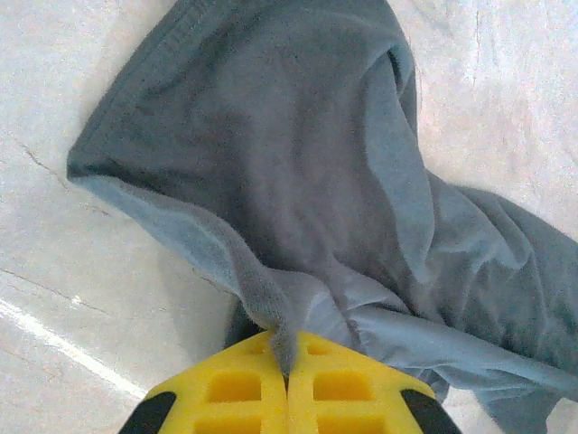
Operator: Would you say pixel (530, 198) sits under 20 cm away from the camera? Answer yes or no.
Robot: No
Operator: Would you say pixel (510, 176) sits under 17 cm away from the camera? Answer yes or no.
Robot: No
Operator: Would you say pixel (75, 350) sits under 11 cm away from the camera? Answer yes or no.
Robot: No
